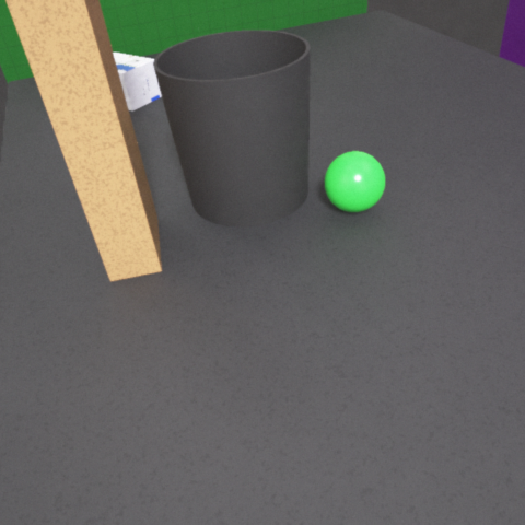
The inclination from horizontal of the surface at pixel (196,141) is 87 degrees.
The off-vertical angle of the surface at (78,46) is 0 degrees.
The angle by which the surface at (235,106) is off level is 87 degrees.
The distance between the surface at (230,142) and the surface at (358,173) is 82 millimeters.
